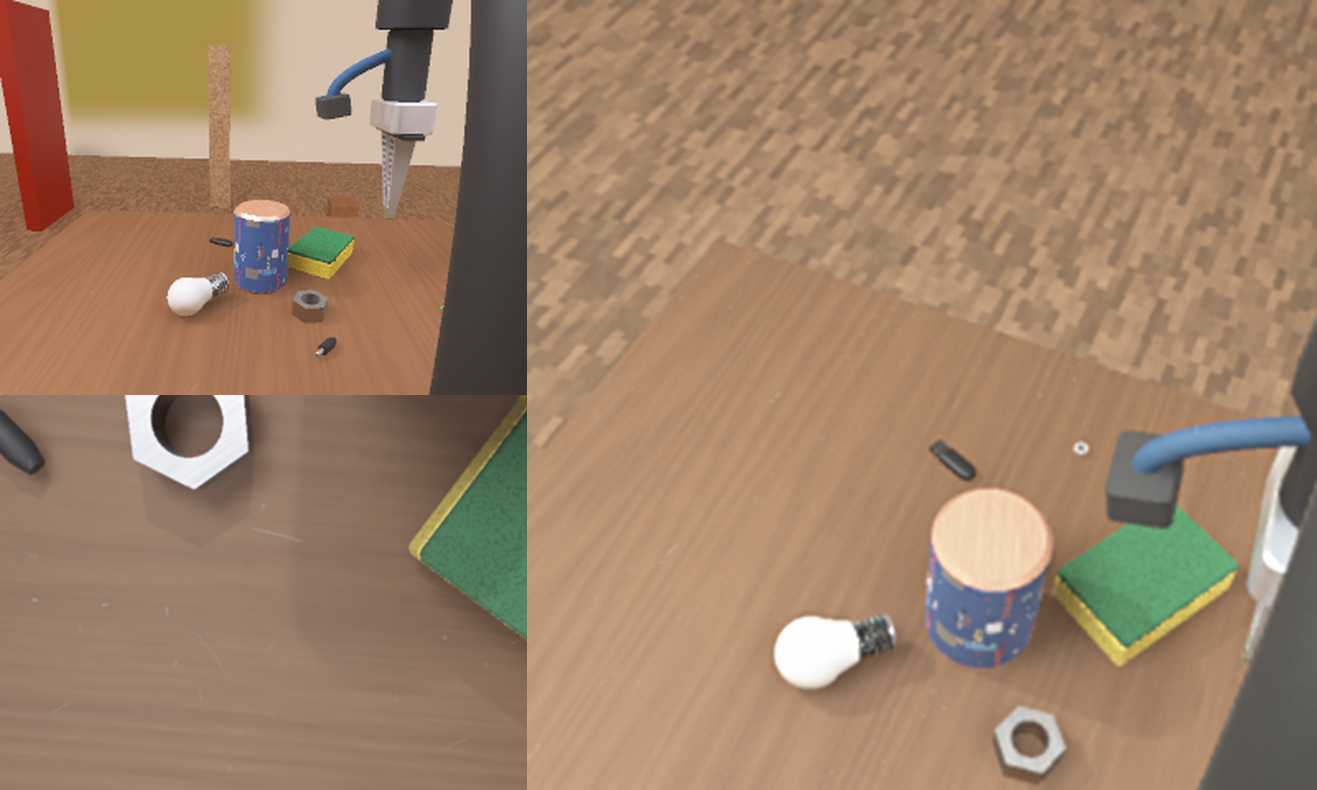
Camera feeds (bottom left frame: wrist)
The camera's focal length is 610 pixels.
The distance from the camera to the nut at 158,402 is 21.3 centimeters.
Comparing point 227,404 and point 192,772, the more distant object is point 192,772.
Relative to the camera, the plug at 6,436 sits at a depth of 22.4 centimeters.
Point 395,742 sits 24.1 centimeters from the camera.
